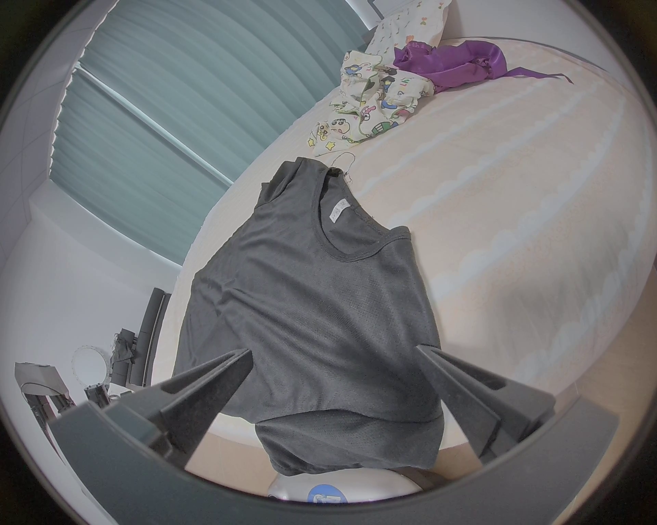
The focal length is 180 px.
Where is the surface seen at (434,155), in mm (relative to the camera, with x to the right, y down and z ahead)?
(123, -126, 167)

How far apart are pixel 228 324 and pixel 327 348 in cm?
19.8

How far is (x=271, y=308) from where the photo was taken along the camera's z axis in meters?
0.203

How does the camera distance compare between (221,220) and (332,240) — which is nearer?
(332,240)

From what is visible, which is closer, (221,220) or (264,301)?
(264,301)

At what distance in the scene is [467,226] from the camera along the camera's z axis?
0.380 feet

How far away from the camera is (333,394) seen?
114mm

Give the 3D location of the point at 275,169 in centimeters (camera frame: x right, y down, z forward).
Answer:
(-17.3, -30.9, 53.3)

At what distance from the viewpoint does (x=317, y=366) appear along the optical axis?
134 millimetres

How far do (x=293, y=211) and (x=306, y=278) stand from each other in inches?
5.65

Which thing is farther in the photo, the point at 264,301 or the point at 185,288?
the point at 185,288

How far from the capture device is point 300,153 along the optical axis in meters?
0.459

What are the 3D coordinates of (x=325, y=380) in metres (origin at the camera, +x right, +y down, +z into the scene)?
(-0.002, 0.091, 0.124)

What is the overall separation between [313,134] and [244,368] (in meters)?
0.449

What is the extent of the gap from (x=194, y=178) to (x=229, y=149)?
1.498ft

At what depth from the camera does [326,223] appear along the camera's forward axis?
0.224 metres

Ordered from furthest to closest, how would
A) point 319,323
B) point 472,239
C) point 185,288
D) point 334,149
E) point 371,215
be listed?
1. point 185,288
2. point 334,149
3. point 371,215
4. point 319,323
5. point 472,239

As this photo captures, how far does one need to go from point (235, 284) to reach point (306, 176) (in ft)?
0.775

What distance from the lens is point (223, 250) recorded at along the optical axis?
433mm

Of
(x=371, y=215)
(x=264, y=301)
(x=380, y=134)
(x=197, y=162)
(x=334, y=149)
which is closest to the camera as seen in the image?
(x=371, y=215)

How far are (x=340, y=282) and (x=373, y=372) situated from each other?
0.081 metres

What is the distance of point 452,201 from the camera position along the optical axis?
5.24 inches

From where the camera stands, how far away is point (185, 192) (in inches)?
56.09
